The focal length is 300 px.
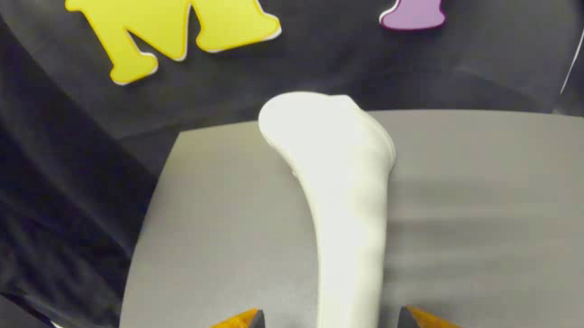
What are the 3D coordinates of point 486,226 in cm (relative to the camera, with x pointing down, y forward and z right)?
(5.5, 20.3, 16.1)

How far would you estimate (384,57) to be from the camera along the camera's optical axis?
0.57m

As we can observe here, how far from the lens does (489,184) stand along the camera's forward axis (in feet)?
0.77

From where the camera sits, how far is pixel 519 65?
0.49 m

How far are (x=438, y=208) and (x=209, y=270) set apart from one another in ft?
0.66

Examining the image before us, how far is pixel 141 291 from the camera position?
216 mm

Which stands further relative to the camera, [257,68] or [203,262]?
[257,68]

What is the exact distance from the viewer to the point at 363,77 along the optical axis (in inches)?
24.17

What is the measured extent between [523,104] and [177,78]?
2.613 ft

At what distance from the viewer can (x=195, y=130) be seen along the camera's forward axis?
37.4 cm

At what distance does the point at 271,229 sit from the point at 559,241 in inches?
10.14

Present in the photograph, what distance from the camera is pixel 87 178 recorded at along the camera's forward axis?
0.655ft

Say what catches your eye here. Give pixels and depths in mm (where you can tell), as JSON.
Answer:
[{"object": "dark garment", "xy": [18, 233]}, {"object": "white garment steamer", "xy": [340, 233], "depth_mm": 168}, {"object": "grey table", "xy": [515, 233], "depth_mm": 191}]

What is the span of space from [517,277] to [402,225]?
0.11 meters

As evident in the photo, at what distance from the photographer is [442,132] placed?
0.965ft

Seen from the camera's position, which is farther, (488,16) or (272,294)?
(488,16)

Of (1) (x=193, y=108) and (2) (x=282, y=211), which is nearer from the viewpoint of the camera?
(2) (x=282, y=211)

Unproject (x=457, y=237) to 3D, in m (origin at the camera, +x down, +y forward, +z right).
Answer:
(0.064, 0.203, 0.131)
